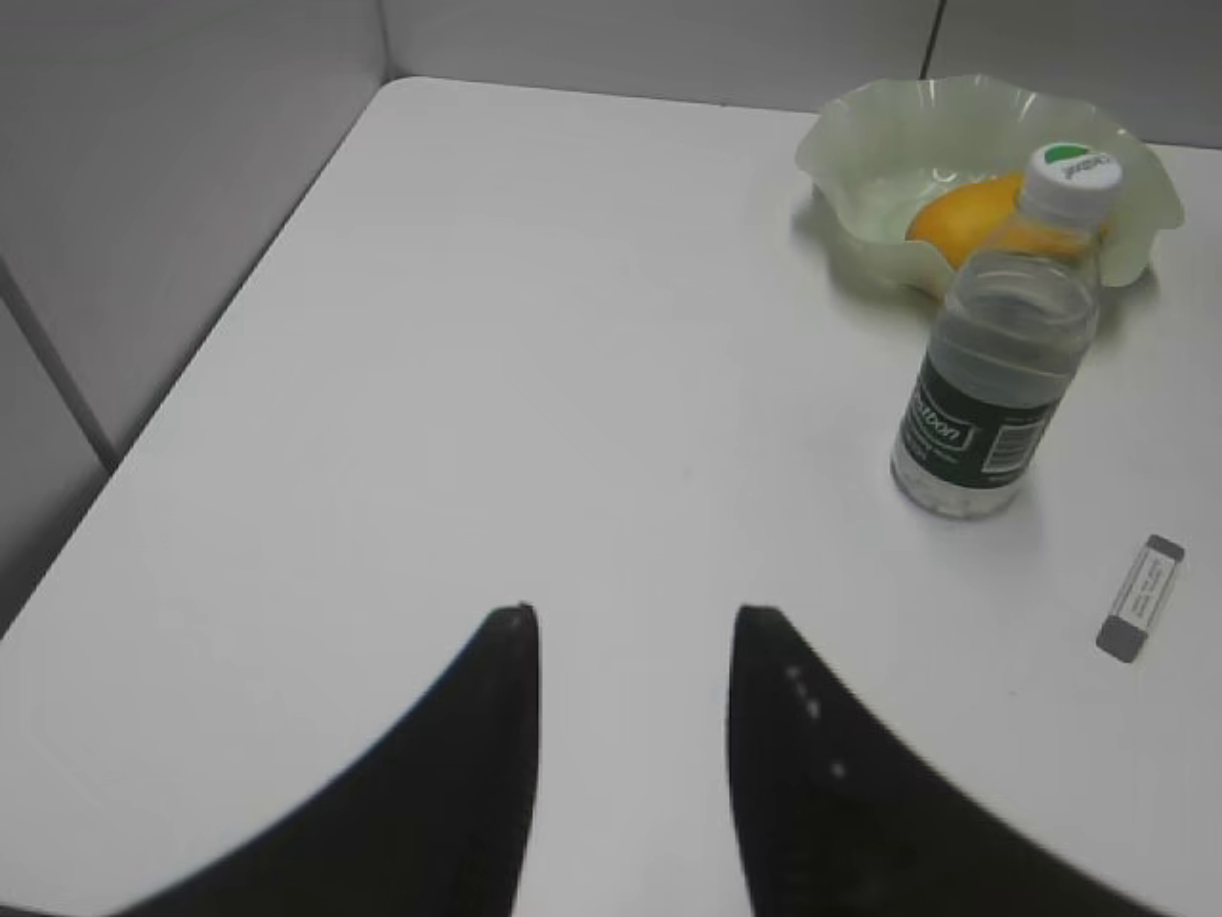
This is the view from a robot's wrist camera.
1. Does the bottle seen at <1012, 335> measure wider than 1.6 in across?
Yes
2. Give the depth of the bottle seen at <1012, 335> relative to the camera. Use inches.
Roughly 14.4 in
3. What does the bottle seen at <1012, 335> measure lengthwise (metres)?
Roughly 0.172 m
